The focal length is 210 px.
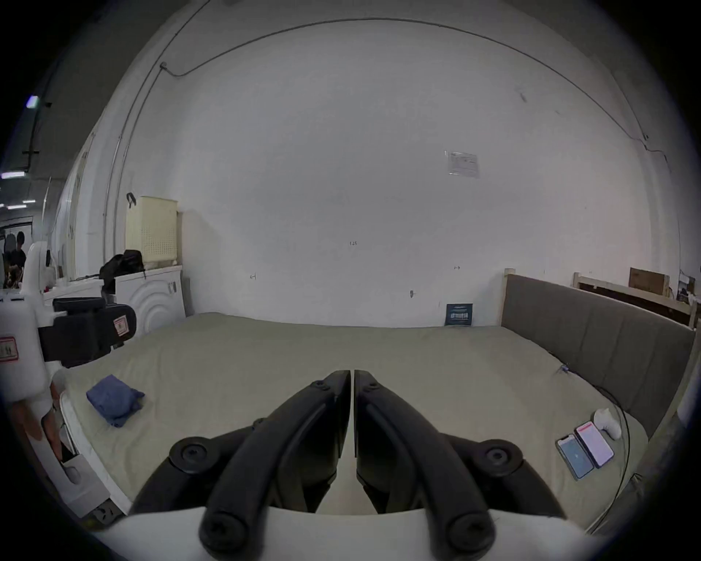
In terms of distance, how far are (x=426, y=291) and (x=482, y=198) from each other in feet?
2.202

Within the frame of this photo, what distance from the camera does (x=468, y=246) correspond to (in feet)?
3.532

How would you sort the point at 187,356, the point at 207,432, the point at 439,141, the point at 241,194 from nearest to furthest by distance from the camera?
the point at 207,432 < the point at 187,356 < the point at 439,141 < the point at 241,194

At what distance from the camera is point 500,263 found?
106.5cm

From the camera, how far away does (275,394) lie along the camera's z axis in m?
0.527

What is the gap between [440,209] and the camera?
3.495 feet

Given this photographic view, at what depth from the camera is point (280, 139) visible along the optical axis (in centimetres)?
107.6

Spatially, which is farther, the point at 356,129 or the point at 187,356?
the point at 356,129

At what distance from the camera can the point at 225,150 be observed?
111.1 centimetres

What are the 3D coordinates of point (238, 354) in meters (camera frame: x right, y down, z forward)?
(-0.459, 0.301, 0.737)

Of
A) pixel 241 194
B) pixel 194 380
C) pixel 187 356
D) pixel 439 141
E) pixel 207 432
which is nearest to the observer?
pixel 207 432

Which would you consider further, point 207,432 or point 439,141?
point 439,141

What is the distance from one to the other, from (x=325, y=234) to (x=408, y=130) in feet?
2.698

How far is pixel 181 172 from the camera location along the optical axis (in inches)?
45.86

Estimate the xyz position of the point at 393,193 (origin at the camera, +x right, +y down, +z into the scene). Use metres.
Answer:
(0.236, -0.488, 1.078)

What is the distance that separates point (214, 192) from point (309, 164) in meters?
0.716

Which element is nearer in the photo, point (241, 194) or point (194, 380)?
point (194, 380)

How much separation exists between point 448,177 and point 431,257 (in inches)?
19.51

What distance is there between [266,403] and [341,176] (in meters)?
1.128

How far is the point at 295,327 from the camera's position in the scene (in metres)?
1.093

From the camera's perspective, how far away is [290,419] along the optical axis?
2.39 inches

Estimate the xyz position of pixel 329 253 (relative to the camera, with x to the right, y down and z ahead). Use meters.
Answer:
(-0.117, -0.153, 1.156)

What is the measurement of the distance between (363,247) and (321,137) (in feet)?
2.394
